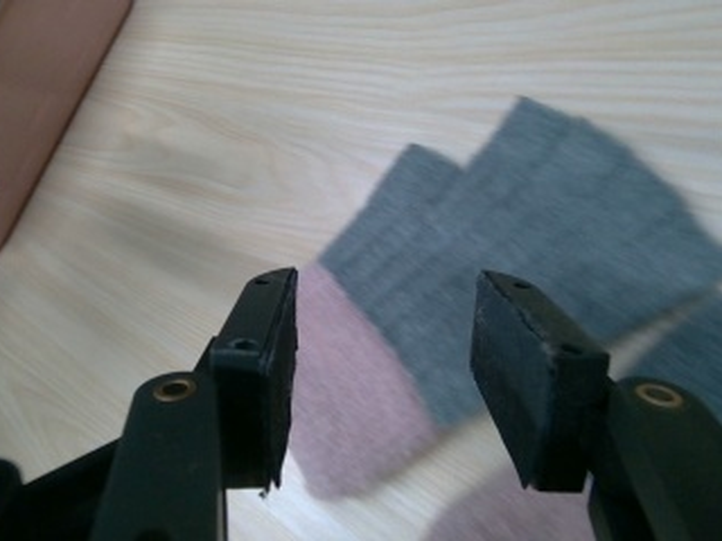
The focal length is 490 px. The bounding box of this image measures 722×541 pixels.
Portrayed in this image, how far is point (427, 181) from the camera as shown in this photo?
0.20m

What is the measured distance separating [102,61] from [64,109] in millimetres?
50

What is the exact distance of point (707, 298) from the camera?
0.15 m

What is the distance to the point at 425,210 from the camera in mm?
192

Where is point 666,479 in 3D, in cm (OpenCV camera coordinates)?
(3.2, 2.2, 5.3)

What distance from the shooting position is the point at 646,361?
0.481 ft

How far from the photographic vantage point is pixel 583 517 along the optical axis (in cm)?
13.2

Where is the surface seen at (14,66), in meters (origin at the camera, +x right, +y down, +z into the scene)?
(-0.233, -0.138, 0.317)

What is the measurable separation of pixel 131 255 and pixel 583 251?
23.6 centimetres

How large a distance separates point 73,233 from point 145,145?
0.08m

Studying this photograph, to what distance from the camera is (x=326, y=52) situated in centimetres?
26.1

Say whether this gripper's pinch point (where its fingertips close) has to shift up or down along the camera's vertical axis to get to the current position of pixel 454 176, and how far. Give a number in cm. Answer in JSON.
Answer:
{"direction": "up", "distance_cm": 4.3}

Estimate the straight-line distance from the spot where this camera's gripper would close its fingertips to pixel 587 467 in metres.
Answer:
0.06

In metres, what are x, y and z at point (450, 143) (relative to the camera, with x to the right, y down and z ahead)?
(0.037, -0.054, 0.209)

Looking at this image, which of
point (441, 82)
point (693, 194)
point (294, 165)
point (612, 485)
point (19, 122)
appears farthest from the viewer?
point (19, 122)

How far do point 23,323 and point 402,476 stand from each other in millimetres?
270

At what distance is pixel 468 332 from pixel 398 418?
37 mm

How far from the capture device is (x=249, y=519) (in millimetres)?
192

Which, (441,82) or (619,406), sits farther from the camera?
(441,82)

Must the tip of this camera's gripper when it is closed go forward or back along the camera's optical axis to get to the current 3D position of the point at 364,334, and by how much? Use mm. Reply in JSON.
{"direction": "forward", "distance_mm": 67}

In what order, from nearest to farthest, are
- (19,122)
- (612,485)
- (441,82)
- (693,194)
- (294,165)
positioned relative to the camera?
(612,485) < (693,194) < (441,82) < (294,165) < (19,122)

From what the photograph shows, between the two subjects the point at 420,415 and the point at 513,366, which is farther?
the point at 420,415

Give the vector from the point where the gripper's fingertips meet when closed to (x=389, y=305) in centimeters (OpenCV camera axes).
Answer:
(0.7, 0.6, 6.9)

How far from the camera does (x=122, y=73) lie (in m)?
0.35

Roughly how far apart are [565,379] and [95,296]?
281 mm

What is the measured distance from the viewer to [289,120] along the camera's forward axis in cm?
25.7
